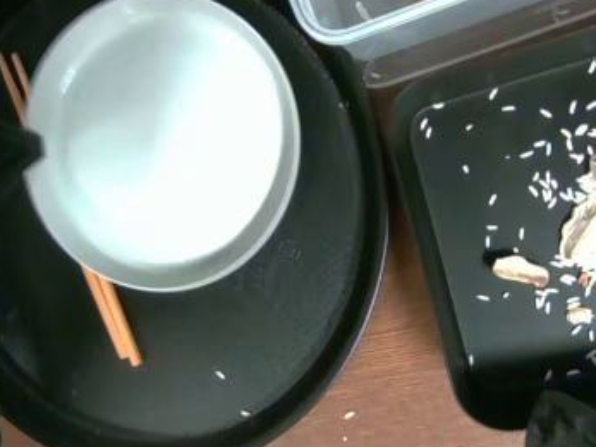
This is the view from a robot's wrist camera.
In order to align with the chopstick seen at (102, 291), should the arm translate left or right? Left.
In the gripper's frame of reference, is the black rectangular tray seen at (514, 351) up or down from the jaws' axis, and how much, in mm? 132 millimetres down.
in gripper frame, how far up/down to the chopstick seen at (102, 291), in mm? 142 millimetres down.
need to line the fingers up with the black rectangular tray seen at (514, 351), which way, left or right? Right.
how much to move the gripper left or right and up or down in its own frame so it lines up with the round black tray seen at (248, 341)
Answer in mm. 9 millimetres left, then 156 millimetres down.
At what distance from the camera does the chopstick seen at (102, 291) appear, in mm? 392 millimetres.
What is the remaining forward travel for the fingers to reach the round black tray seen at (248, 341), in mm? 225 millimetres.
